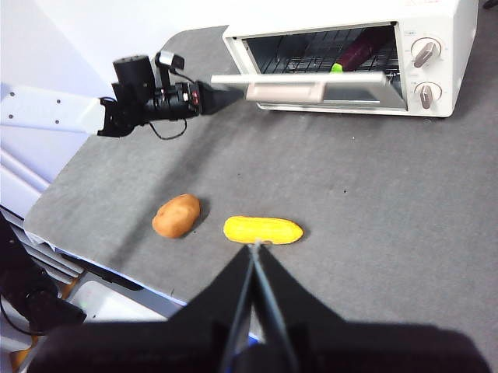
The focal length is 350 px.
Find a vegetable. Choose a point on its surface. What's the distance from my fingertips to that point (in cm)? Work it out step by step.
Where the fingertips would meet: pixel (255, 253), depth ≈ 13.4 cm
Vegetable: pixel (244, 229), depth ≈ 55.6 cm
Forward = object depth − fingertip depth = 55.6 − 13.4 = 42.2 cm
Right of the fingertips ≈ -1.7 cm
Down from the fingertips ≈ 4.4 cm
Distance = √(forward² + right² + down²) = √(42.2² + (-1.7)² + 4.4²) = 42.5 cm
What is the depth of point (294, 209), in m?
0.589
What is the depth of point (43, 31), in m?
1.354
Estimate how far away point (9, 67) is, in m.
1.313
